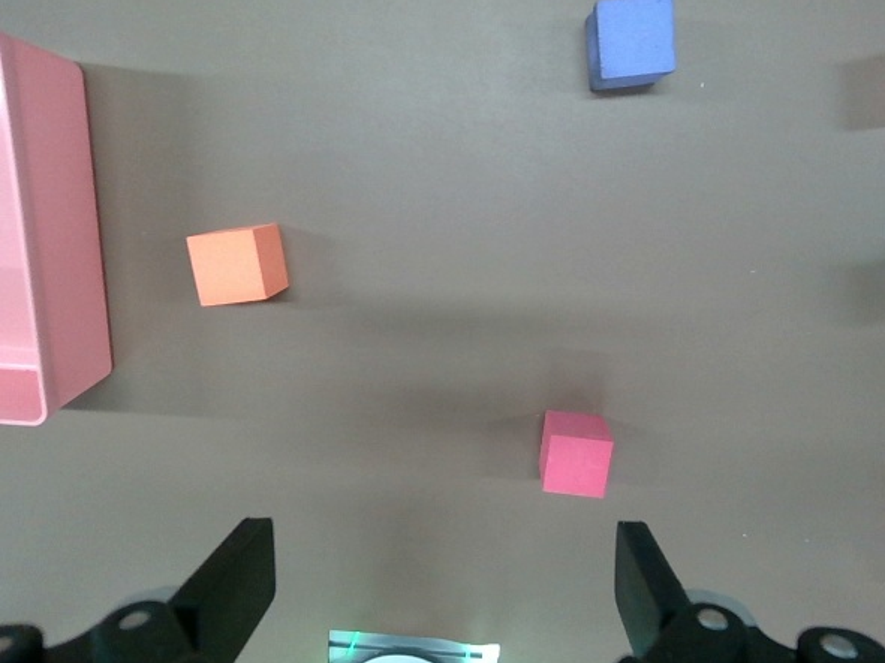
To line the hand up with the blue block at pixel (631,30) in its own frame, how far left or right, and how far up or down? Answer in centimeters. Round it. Right: 12 centimeters and up: 26 centimeters.
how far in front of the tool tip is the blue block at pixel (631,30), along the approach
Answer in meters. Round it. 0.31 meters.
